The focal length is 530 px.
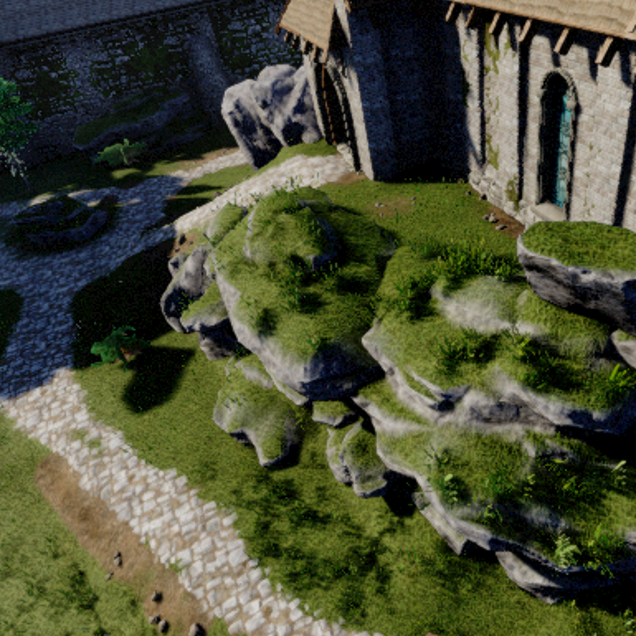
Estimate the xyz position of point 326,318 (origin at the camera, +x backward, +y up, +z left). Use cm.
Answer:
(-1335, 3, -27)

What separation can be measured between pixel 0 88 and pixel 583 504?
120 feet

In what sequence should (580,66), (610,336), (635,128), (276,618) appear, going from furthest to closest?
(276,618) > (580,66) > (635,128) > (610,336)

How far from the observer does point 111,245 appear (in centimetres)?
2745

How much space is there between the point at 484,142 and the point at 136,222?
20.0m

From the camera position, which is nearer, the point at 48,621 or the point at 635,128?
the point at 635,128

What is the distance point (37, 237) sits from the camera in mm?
29470

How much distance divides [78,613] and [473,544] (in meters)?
10.5

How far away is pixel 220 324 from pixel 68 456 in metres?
6.24

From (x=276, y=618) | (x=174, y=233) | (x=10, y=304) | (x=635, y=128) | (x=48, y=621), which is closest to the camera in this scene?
(x=635, y=128)

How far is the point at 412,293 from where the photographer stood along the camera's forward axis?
13.0 m

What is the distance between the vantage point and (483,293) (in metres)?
11.4

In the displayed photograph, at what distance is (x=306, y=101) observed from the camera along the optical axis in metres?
24.1

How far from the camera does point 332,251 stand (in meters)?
14.5

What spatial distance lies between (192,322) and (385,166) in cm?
873

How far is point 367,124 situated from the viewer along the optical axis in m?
17.9

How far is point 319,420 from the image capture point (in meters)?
14.9

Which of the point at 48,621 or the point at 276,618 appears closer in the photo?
the point at 276,618

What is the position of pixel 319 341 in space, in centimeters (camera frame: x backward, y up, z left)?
(-1262, -52, -11)

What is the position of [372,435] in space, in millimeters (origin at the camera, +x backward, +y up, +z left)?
(-13445, -2920, -1440)

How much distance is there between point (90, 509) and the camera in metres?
17.0

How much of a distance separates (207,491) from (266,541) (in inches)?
99.8

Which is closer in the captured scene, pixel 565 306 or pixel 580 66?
pixel 565 306
